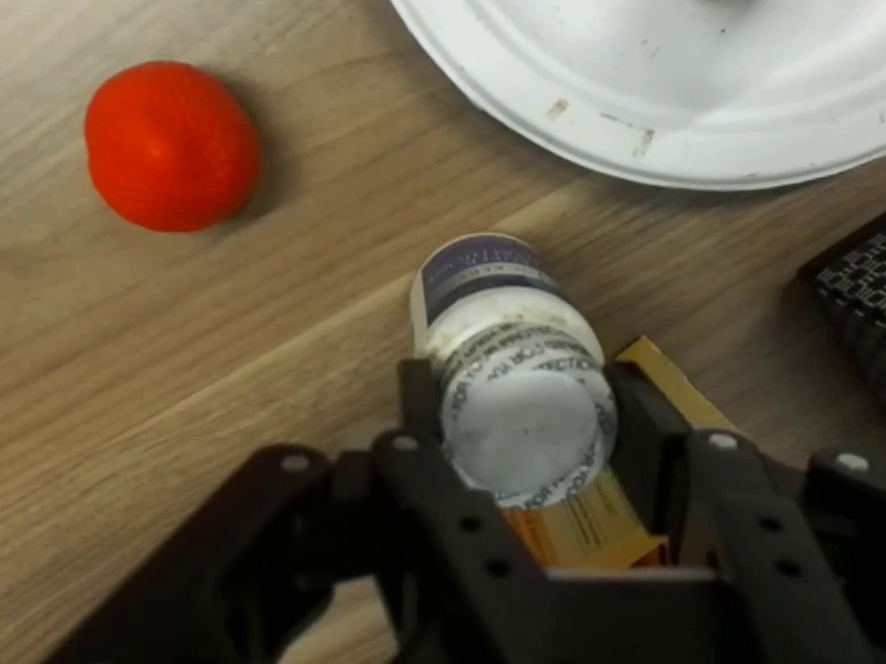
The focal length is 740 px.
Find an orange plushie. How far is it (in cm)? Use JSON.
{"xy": [171, 140], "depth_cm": 17.2}
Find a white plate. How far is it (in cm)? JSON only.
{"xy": [751, 92], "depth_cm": 20.9}
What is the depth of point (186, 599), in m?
0.089
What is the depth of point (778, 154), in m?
0.203
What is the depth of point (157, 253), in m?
0.229
